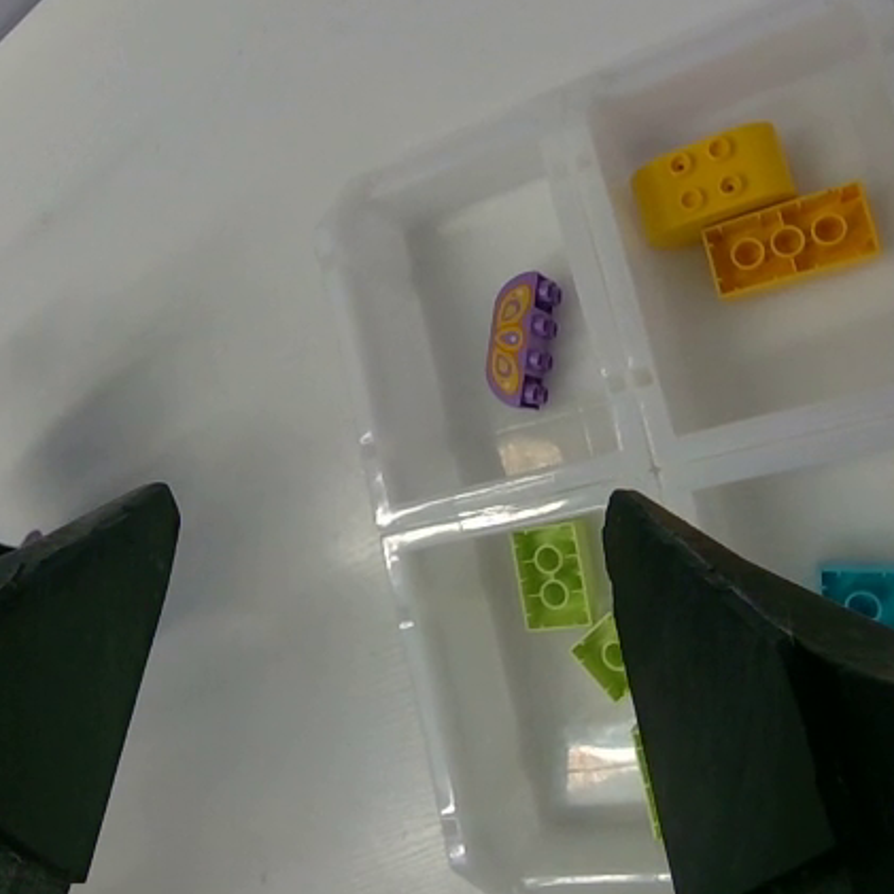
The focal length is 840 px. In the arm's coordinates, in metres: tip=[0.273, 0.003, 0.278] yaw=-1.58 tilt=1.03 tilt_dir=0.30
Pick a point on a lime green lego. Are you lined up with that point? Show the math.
Lime green lego: pixel (553, 555)
Spot straight below the gripper: (668, 485)
Offset right in the image ≈ -0.050 m
Offset up in the image ≈ -0.032 m
Image right, in the arm's axes = (cos(yaw), sin(yaw)) = (cos(-1.58), sin(-1.58)) = (-0.009, -1.000)
Image up, in the arm's axes = (-sin(yaw), cos(yaw)) = (1.000, -0.009)
Move = offset right × image right + offset up × image up = -0.050 × (-0.009, -1.000) + (-0.032) × (1.000, -0.009) = (-0.032, 0.050) m
Goal = tip + move = (0.273, 0.003) + (-0.032, 0.050) = (0.241, 0.053) m
Length of the move = √((-0.032)² + 0.050²) = 0.059 m
Lined up (within 0.02 m)? 0.059 ≥ 0.02, so no
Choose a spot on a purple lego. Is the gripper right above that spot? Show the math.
Purple lego: pixel (523, 328)
Spot straight below the gripper: (668, 485)
Offset right in the image ≈ -0.057 m
Offset up in the image ≈ 0.071 m
Image right, in the arm's axes = (cos(yaw), sin(yaw)) = (cos(-1.58), sin(-1.58)) = (-0.009, -1.000)
Image up, in the arm's axes = (-sin(yaw), cos(yaw)) = (1.000, -0.009)
Move = offset right × image right + offset up × image up = -0.057 × (-0.009, -1.000) + 0.071 × (1.000, -0.009) = (0.072, 0.056) m
Goal = tip + move = (0.273, 0.003) + (0.072, 0.056) = (0.345, 0.059) m
Length of the move = √(0.072² + 0.056²) = 0.091 m
Lined up (within 0.02 m)? 0.091 ≥ 0.02, so no
